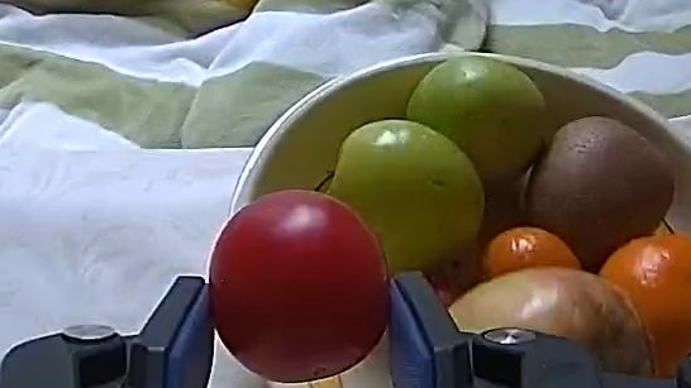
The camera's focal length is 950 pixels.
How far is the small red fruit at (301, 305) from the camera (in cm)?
14.4
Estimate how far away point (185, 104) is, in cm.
61.4
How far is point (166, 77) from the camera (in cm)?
64.2
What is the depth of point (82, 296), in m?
0.308
